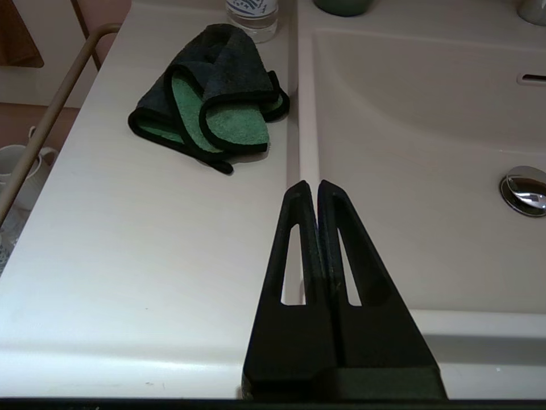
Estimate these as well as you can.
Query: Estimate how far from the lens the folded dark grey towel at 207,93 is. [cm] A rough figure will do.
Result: 35 cm
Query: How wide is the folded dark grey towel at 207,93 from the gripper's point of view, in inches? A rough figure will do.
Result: 5 in
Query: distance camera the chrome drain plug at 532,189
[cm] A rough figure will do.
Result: 44 cm
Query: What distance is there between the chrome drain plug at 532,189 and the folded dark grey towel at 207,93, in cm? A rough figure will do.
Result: 39 cm
